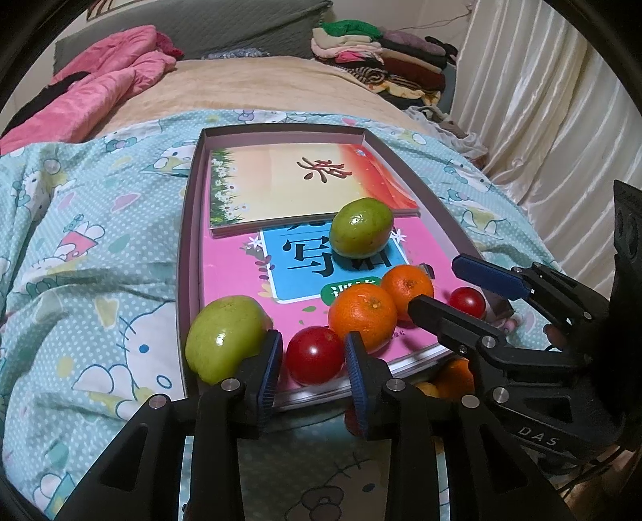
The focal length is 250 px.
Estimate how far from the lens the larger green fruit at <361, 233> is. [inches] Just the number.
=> 6.5
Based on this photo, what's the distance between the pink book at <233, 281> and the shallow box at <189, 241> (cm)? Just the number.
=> 4.3
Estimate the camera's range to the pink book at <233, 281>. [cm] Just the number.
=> 16.4
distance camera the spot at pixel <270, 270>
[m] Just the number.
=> 0.174
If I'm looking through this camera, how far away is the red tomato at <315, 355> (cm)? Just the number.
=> 11.5
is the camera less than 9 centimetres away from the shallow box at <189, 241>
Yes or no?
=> No
